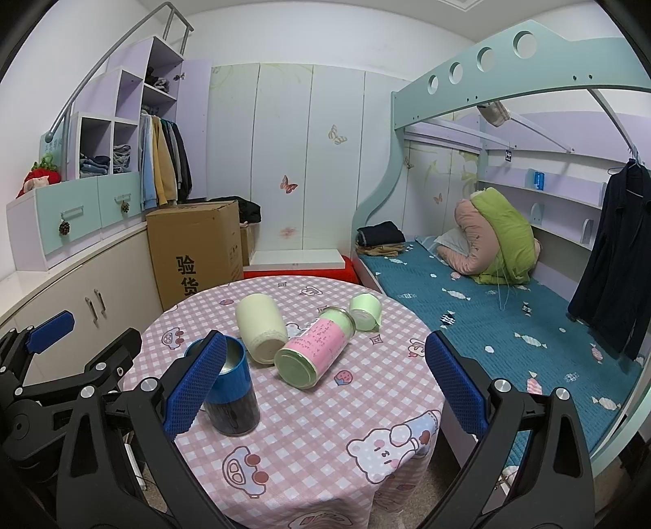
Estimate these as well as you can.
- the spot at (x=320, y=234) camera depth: 194 centimetres
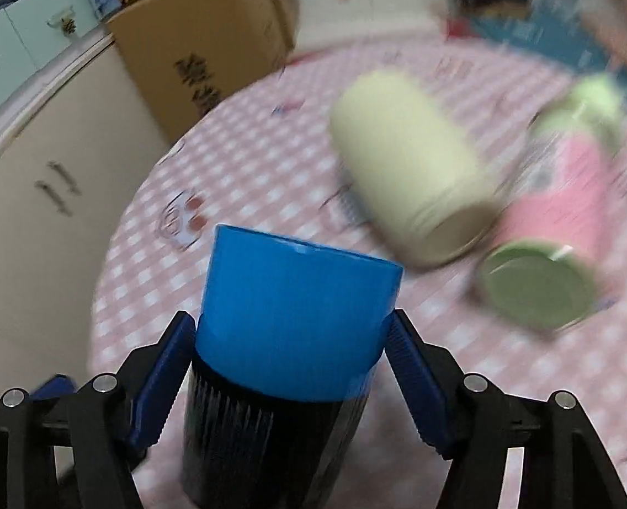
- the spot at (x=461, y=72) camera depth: 32 centimetres
